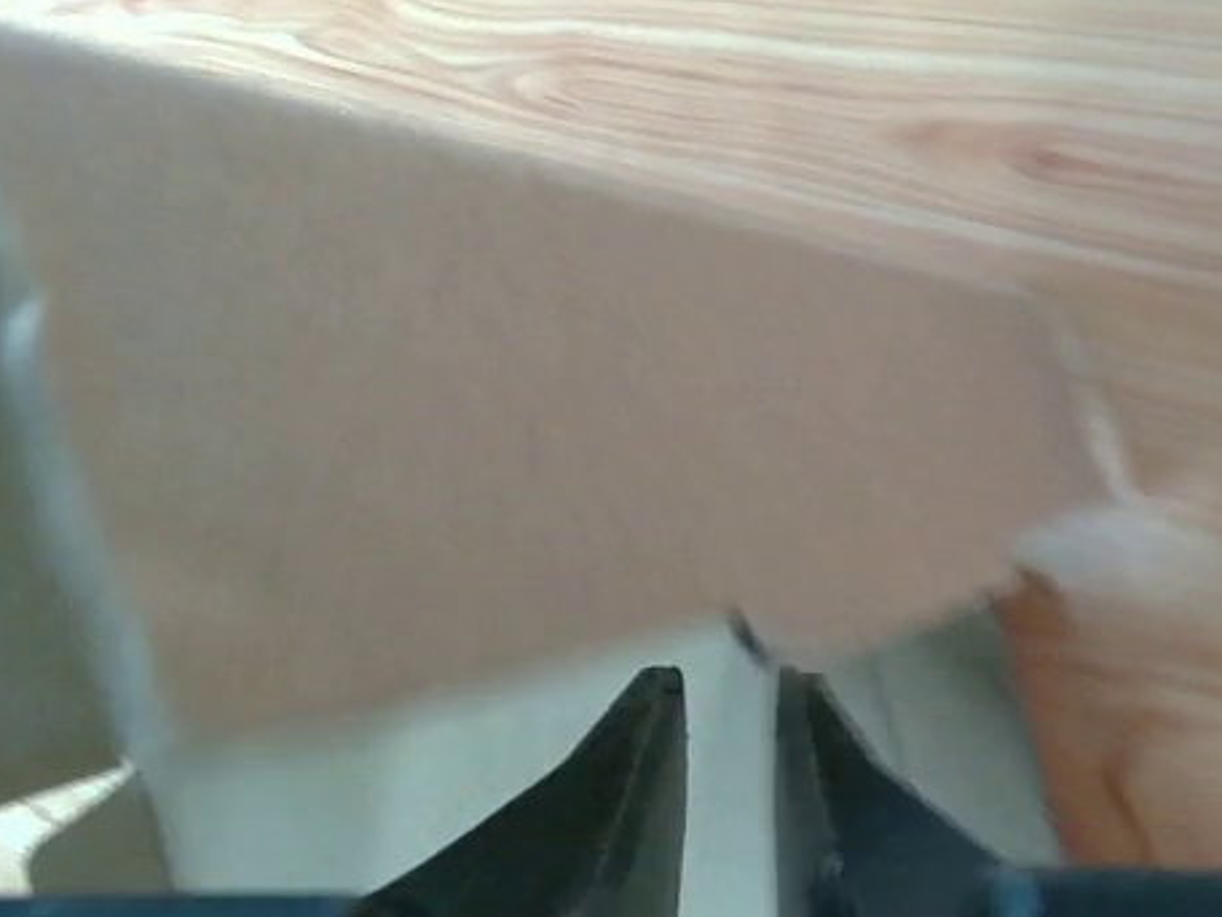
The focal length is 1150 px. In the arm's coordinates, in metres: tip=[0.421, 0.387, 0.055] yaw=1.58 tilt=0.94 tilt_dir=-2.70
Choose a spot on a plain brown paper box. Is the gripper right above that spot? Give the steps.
Plain brown paper box: at (606, 398)
Spot straight below the gripper: (781, 674)
Offset right in the image ≈ 0.025 m (measured parallel to the ground, though from here the point appears left of the landing spot)
Offset up in the image ≈ 0.034 m
Image right, in the arm's axes = (cos(yaw), sin(yaw)) = (cos(1.58), sin(1.58)) = (-0.009, 1.000)
Image up, in the arm's axes = (-sin(yaw), cos(yaw)) = (-1.000, -0.009)
Move = offset right × image right + offset up × image up = 0.025 × (-0.009, 1.000) + 0.034 × (-1.000, -0.009) = (-0.034, 0.025) m
Goal = tip + move = (0.421, 0.387) + (-0.034, 0.025) = (0.387, 0.412) m
Length of the move = √((-0.034)² + 0.025²) = 0.042 m
Lined up (within 0.02 m)? 0.042 ≥ 0.02, so no
